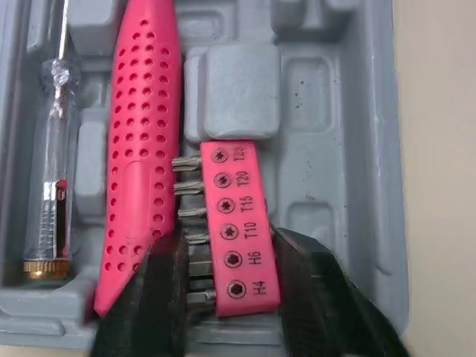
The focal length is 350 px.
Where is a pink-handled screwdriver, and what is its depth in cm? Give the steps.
Location: (148, 67)
Endpoints: (107, 155), (171, 160)
Apparent size = √((171 - 107)² + (160 - 155)²) = 64 px
Actual size ≈ 1.9 cm
Depth = focal length · actual size / apparent size = 350 · 1.9 / 64 = 10.4 cm
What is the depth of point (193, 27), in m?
0.114
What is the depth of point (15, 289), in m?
0.100
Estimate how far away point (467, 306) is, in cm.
10.0
